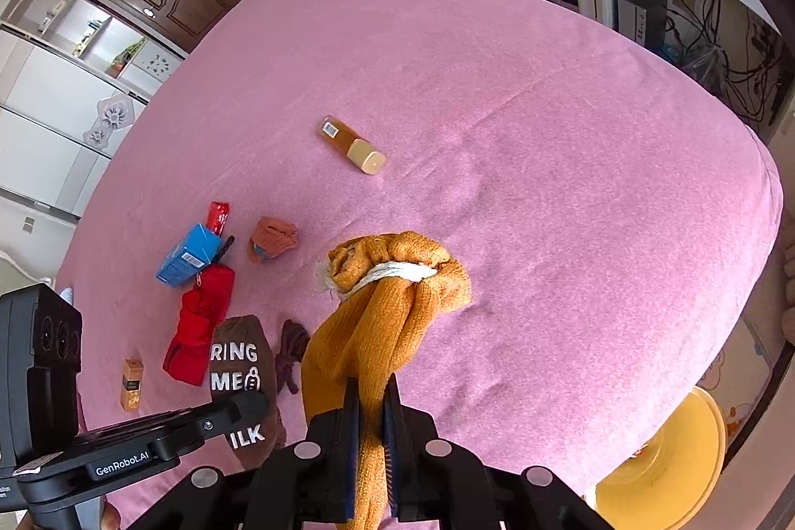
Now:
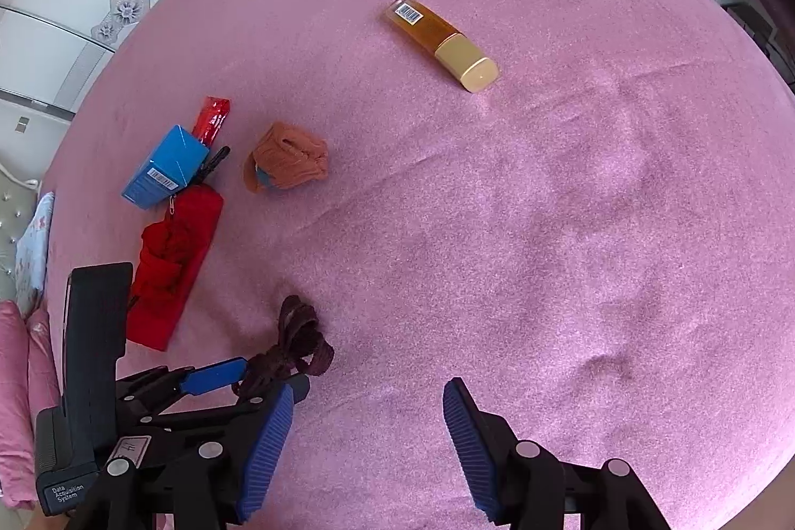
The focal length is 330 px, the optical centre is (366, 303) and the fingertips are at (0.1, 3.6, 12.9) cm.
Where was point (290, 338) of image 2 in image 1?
[290, 347]
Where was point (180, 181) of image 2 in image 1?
[205, 261]
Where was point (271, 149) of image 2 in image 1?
[262, 233]
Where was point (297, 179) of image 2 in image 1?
[280, 249]
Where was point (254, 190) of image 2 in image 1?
[255, 261]
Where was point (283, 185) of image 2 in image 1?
[272, 255]
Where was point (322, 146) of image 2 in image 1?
[292, 227]
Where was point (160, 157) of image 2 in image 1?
[190, 245]
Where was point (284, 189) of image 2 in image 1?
[273, 257]
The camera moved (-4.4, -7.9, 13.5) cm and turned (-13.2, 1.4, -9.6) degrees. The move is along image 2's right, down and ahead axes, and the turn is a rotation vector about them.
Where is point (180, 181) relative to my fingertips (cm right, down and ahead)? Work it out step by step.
Same point in image 1: (205, 261)
Lens distortion: too large to triangulate
Depth by eye: about 25.2 cm
Right of the camera: about -17.0 cm
Down from the camera: about -11.1 cm
From the fingertips = (right, down, depth) - fingertips = (-17.0, -11.1, 25.2) - (0.1, 3.6, 12.9) = (-17.1, -14.7, 12.3) cm
Between the fingers? no
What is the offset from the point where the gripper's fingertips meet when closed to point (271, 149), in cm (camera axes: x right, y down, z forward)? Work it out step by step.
Same point in image 1: (262, 233)
Lens distortion: too large to triangulate
Depth by eye: about 21.2 cm
Right of the camera: about -6.8 cm
Down from the camera: about -11.1 cm
From the fingertips = (right, down, depth) - fingertips = (-6.8, -11.1, 21.2) - (0.1, 3.6, 12.9) = (-6.9, -14.7, 8.3) cm
Between the fingers? no
